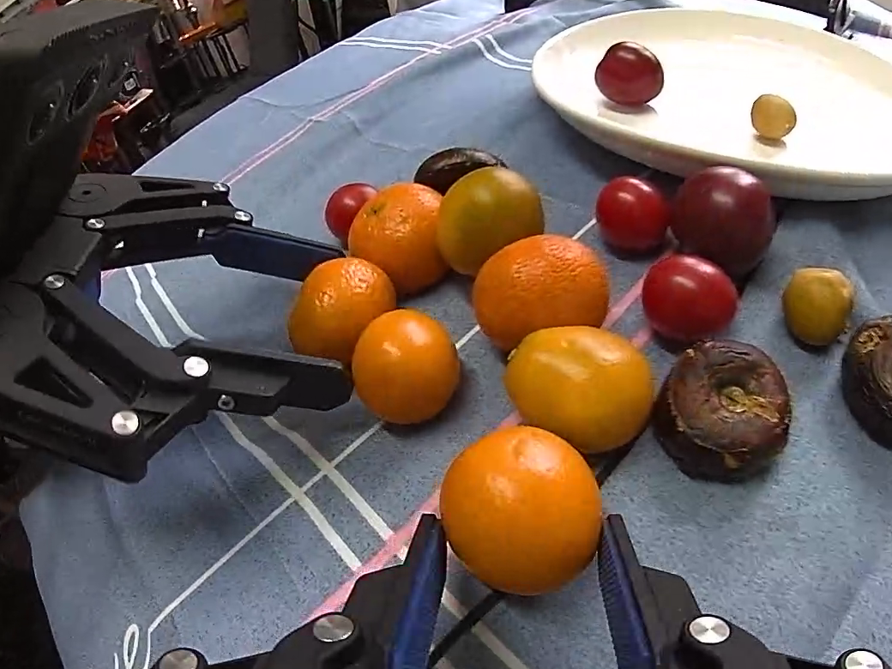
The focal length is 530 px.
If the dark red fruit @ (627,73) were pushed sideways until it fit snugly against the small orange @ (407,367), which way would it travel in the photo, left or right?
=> left
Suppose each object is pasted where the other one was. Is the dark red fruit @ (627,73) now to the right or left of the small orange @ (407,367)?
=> left
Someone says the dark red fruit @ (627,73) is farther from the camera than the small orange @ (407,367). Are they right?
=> yes
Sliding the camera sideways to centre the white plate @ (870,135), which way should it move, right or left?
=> right
